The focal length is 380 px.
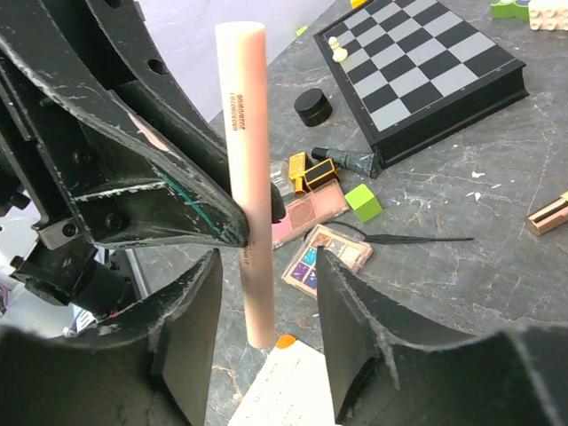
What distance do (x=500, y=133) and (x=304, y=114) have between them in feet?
0.802

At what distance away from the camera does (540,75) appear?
392 millimetres

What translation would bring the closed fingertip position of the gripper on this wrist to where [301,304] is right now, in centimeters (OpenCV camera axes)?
(2.3, 7.4, 23.1)

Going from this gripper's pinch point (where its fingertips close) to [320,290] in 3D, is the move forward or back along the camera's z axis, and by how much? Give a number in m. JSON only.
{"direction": "back", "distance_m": 0.023}

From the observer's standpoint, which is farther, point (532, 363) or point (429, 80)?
point (429, 80)

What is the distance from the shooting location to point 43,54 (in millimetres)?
130

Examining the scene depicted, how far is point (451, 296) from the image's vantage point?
31.0 cm

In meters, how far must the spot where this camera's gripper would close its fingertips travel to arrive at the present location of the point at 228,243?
0.025

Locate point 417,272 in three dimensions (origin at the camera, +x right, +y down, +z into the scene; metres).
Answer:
(0.116, 0.052, 0.338)

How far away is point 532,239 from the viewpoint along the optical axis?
0.304 metres

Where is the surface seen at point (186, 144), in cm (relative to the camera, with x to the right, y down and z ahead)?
(-3.7, -2.6, 14.5)

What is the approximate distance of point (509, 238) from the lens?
31.4 centimetres

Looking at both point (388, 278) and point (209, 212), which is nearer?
point (209, 212)

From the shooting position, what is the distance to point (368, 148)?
0.461 metres

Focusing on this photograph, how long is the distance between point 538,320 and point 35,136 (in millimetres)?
320

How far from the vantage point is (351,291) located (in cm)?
9.9

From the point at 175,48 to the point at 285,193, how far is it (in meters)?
0.432

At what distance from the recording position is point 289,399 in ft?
1.065

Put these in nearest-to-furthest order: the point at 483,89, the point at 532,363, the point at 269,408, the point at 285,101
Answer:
1. the point at 532,363
2. the point at 269,408
3. the point at 483,89
4. the point at 285,101

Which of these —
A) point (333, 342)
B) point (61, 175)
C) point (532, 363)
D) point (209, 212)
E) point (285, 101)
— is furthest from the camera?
point (285, 101)

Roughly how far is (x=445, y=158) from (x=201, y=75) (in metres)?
0.546

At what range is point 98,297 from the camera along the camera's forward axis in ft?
1.613

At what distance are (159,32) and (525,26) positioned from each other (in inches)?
22.79

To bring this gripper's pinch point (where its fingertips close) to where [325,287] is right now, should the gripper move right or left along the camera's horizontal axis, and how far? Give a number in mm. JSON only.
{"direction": "right", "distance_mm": 18}

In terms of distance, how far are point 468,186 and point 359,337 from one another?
0.334 metres

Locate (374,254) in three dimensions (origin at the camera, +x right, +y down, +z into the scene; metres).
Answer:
(0.086, 0.040, 0.372)

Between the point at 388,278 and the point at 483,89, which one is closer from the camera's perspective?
the point at 388,278
